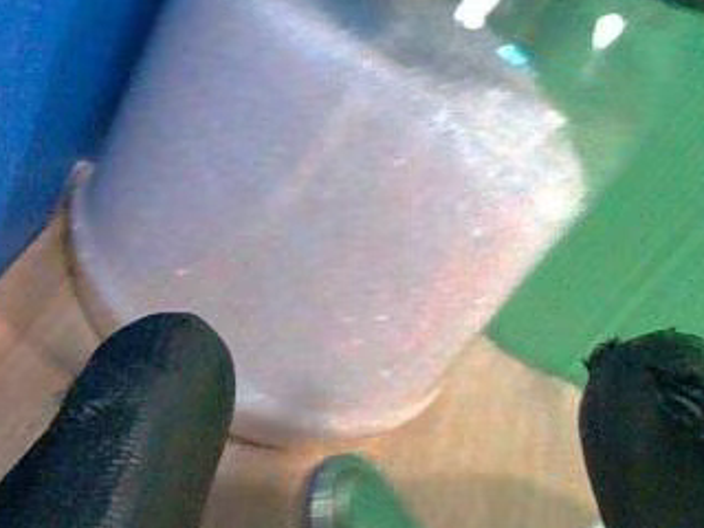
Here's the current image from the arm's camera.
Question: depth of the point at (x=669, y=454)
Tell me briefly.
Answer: Estimated at 3.0 in.

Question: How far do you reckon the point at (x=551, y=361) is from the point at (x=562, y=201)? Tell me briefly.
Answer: Around 5.1 in, point to point.

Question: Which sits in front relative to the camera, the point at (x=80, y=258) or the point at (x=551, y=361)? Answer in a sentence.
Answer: The point at (x=80, y=258) is nearer.

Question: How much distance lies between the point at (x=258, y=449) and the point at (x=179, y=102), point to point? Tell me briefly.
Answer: Looks like 3.6 in.

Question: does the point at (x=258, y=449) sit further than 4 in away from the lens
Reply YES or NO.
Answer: YES

